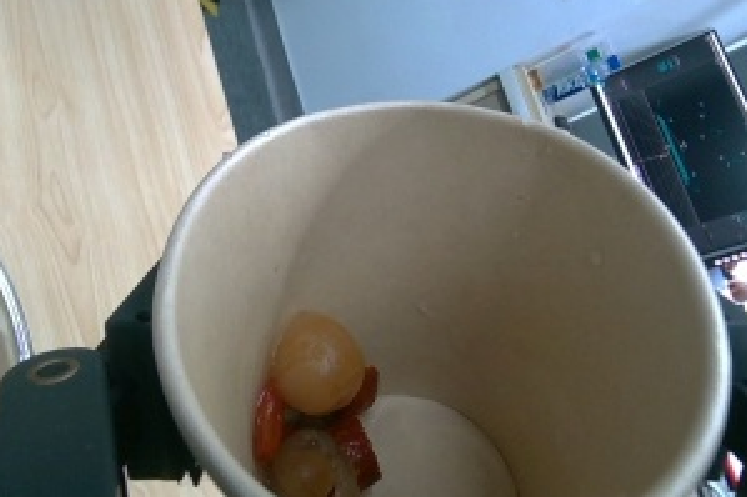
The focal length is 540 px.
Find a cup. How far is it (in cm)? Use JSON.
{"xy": [430, 221], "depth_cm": 11.4}
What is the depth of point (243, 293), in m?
0.092
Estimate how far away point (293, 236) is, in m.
0.103
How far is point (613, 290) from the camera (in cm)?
8.8
